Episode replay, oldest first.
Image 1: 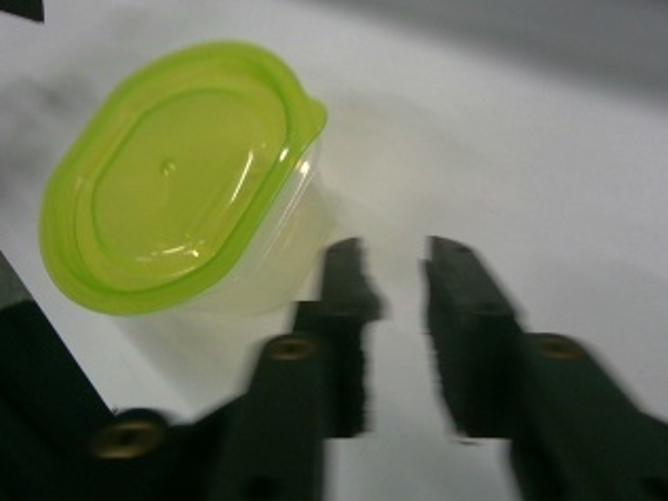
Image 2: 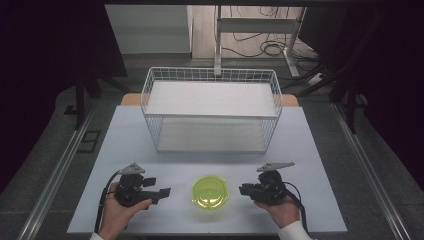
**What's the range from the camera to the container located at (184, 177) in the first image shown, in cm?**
16.0 cm

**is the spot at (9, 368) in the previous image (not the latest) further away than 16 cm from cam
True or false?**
True

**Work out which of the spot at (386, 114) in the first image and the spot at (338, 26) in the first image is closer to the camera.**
The spot at (386, 114) in the first image

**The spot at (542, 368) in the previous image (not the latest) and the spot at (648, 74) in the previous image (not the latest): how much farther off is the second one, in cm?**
10.6 cm

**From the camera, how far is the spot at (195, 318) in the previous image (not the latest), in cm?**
20.7 cm

